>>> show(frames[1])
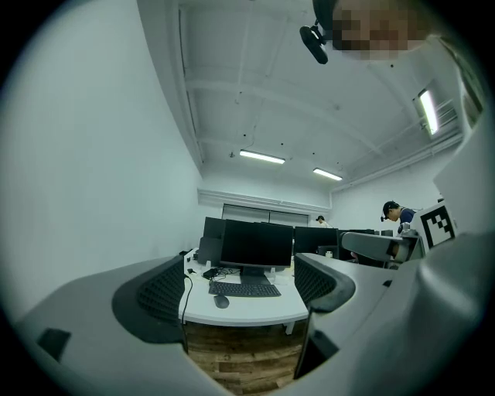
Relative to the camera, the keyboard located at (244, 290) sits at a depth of 2 ft.
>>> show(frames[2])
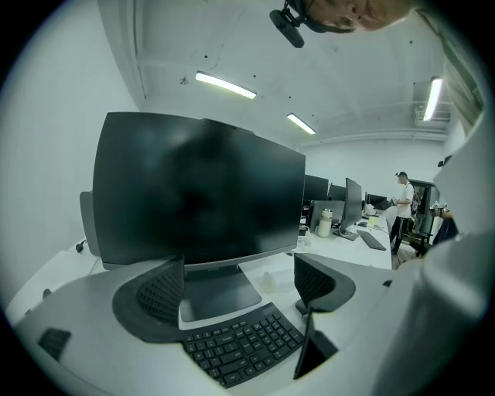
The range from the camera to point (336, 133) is 11 ft.
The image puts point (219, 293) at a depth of 1 ft.
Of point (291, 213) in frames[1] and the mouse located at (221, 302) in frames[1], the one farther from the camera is point (291, 213) in frames[1].
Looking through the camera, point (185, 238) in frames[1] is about 9 ft away.
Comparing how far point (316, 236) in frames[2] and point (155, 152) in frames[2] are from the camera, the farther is point (316, 236) in frames[2].
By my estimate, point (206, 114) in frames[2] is 9 ft from the camera.
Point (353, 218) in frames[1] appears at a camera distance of 11 ft.
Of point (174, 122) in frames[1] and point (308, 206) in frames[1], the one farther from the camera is point (308, 206) in frames[1].
